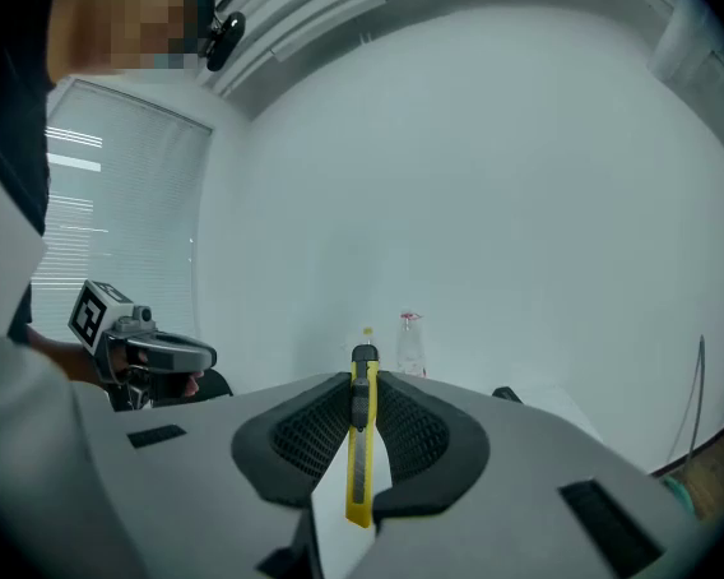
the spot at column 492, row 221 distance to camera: 51 cm
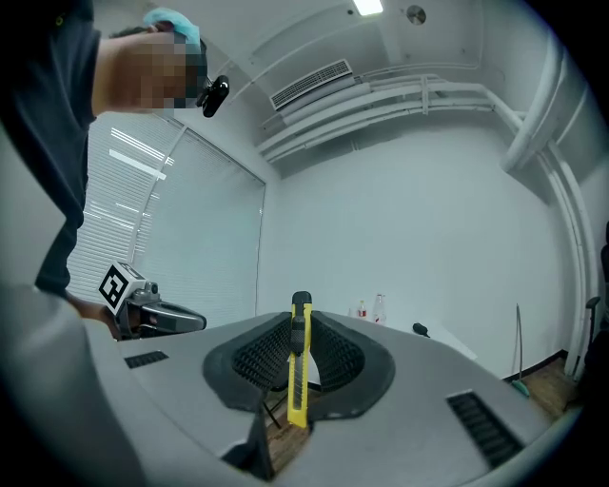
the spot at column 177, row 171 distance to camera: 92 cm
